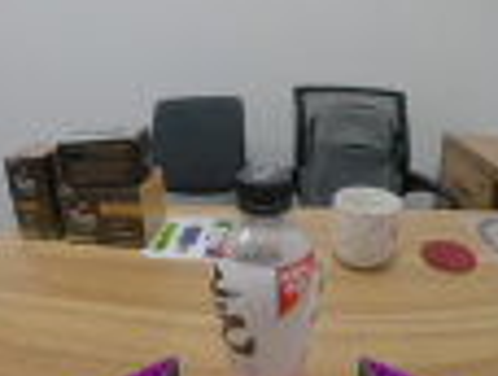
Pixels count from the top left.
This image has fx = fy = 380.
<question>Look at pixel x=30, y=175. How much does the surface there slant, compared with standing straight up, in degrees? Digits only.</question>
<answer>0</answer>
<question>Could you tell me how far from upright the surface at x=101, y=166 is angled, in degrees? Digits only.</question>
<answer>0</answer>
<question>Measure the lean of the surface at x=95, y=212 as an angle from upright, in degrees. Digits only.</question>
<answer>1</answer>
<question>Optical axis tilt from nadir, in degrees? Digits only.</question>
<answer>70</answer>
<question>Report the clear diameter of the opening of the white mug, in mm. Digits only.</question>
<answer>82</answer>
